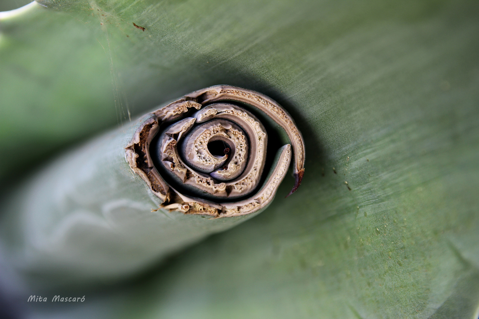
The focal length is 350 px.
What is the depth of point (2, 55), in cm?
13.7
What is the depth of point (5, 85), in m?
0.144
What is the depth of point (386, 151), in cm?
10.7
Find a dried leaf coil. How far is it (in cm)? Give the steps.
Location: (215, 152)
Endpoints: (126, 155), (302, 148)
Size in the image = √((302 - 126)² + (155 - 148)²) = 176 px
Actual size ≈ 6.0 cm
Depth = focal length × actual size / size in the image = 350 × 6.0 / 176 = 11.9 cm
